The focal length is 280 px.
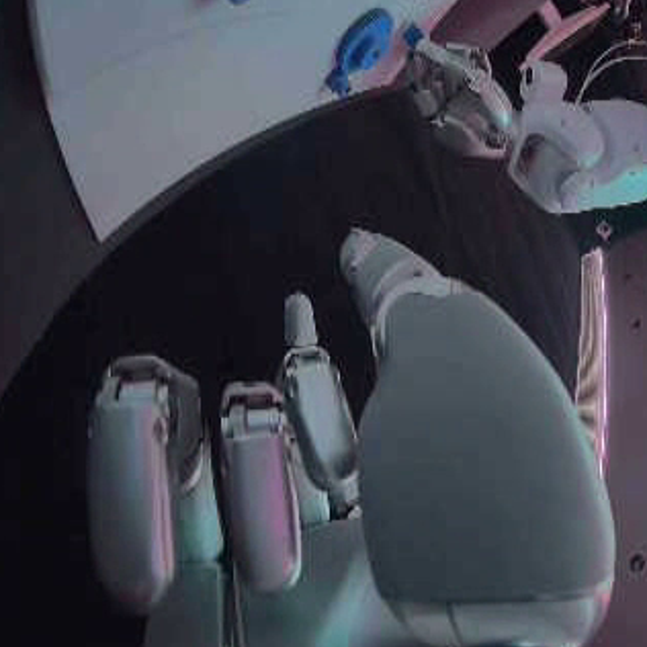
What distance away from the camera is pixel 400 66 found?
0.317 m

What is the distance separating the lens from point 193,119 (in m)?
0.159

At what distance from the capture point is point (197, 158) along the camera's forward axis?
7.74 inches

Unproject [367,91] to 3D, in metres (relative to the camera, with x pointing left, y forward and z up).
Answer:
(-0.050, 0.328, 0.255)

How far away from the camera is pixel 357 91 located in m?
0.308

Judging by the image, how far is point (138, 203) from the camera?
0.572 ft

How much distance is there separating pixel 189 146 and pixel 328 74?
14.5 centimetres

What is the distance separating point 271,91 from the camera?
19.8 cm

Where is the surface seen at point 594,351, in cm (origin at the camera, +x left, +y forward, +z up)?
(-184.5, 128.7, -10.8)

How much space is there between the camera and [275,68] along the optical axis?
177 mm

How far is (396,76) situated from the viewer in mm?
342

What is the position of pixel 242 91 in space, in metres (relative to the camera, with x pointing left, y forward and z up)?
(0.062, 0.173, 0.133)

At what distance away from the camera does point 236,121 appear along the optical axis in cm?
19.9

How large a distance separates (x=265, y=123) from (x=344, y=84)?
83 millimetres
